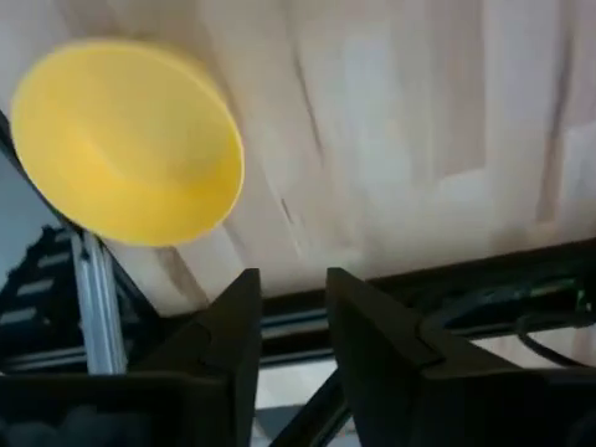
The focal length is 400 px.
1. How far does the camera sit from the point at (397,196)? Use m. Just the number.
0.275
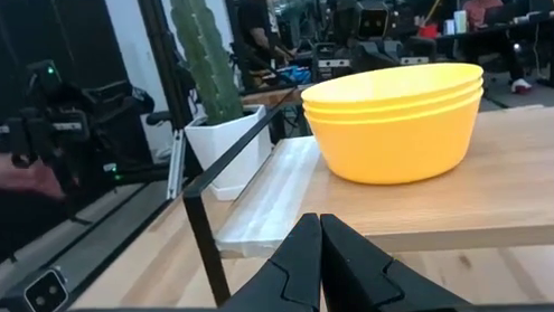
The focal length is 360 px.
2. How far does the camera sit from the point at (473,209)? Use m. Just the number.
0.183
